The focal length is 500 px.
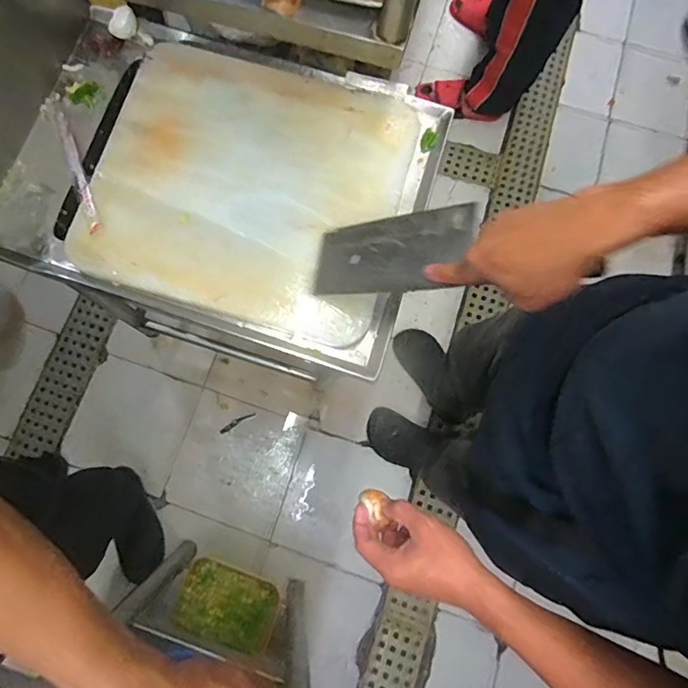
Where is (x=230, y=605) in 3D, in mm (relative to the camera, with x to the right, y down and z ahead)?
(-239, 536, 1074)

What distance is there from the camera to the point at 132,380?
133.2 centimetres

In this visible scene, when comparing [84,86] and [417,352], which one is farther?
[417,352]

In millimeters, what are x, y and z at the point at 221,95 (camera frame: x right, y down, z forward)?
(-164, -333, 633)

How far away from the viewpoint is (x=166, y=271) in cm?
60.3

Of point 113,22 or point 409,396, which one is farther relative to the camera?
point 409,396

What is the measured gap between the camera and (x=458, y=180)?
146.8 centimetres

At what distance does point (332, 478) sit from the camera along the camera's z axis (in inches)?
52.29

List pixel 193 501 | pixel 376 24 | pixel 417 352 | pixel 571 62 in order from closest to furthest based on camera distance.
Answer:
pixel 376 24 < pixel 193 501 < pixel 417 352 < pixel 571 62

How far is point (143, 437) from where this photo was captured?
133.0 cm

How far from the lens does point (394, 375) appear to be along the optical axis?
4.594 ft

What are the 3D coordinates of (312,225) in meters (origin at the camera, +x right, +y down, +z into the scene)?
(-0.041, -0.152, 0.632)

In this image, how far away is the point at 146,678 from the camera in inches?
14.43

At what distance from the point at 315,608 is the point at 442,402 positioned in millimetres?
594

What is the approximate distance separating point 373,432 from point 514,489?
80.4 cm

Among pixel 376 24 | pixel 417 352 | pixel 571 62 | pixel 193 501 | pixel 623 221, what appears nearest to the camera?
pixel 623 221

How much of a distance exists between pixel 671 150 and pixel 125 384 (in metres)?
1.698

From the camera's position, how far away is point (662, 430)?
1.103 ft

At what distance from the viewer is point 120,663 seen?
14.14 inches

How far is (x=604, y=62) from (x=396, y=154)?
1.408 metres

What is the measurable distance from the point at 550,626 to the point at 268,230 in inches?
19.23

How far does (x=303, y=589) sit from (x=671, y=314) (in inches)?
44.20

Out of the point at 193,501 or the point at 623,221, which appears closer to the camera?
the point at 623,221
